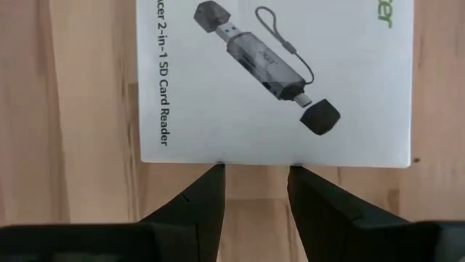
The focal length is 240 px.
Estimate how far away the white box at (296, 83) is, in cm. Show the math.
Real size ≈ 11.6 cm
Endpoints: (139, 83), (411, 83)
Apparent size = 411 - 139 = 272 px
Depth = focal length × real size / apparent size = 240 × 11.6 / 272 = 10.2 cm
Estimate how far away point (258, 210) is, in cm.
11.6
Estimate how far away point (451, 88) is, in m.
0.100
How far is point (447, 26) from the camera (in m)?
0.099
